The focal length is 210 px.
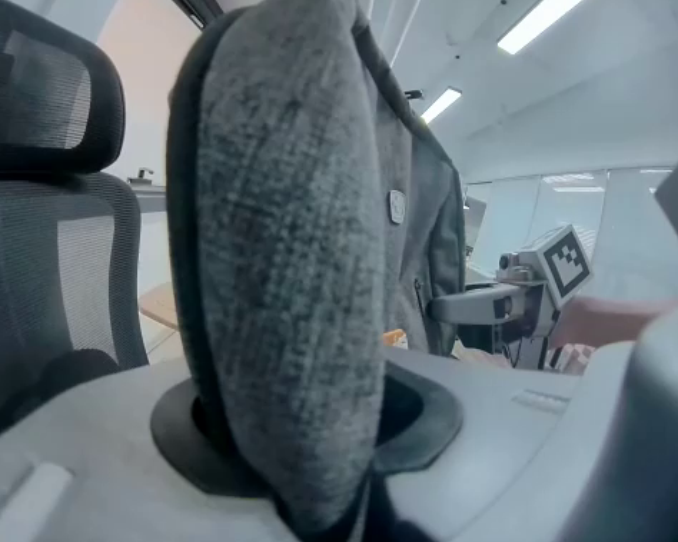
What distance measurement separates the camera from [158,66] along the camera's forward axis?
1.221ft

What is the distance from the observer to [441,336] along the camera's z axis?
226 millimetres

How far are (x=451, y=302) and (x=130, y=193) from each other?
47.0cm

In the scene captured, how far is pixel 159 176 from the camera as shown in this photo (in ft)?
2.121

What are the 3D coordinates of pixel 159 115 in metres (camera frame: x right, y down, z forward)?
(-0.660, -0.571, 0.502)

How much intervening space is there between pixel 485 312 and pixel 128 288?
0.494m

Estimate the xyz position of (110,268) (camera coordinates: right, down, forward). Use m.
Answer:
(-0.340, 0.011, 0.221)

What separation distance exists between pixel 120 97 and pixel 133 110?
1.944 ft

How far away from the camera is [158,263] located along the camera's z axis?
79.2 cm

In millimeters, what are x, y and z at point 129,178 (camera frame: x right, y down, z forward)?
(-735, -308, 499)

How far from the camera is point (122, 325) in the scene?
251 millimetres

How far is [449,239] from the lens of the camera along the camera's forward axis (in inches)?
8.80

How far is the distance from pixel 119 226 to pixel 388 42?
3.171 metres

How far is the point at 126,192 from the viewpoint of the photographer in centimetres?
22.6

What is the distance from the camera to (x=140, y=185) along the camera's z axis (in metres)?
0.556

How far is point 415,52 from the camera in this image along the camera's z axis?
184.7 centimetres
